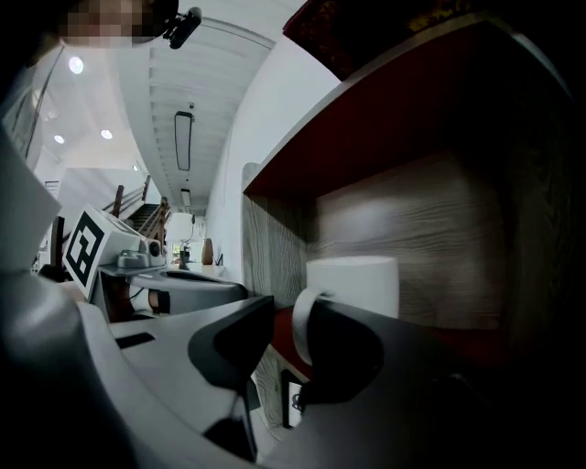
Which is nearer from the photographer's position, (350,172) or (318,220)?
(350,172)

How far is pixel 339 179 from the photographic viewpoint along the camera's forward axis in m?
0.192

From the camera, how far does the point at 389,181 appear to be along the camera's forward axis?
0.513 feet

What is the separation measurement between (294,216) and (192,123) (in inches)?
89.88

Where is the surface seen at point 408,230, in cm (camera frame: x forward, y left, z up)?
(13.8, -14.1, 0.2)

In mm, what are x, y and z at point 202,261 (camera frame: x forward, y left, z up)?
(1215, 882, -295)

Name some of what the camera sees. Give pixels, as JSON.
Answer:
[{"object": "cup", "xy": [358, 284]}]

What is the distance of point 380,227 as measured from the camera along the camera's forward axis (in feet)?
0.551

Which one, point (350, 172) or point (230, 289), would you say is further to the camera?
point (350, 172)

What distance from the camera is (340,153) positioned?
0.425 feet

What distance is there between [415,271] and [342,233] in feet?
0.385

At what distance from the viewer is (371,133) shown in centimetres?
9.7

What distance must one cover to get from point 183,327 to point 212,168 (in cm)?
315.8

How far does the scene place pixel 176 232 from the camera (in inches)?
27.43

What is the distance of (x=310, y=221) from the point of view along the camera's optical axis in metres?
0.276

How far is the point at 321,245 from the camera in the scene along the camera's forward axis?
0.824 feet

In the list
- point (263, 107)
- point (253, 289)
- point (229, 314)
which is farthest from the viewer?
point (263, 107)

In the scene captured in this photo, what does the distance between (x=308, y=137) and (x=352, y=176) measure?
0.103 m
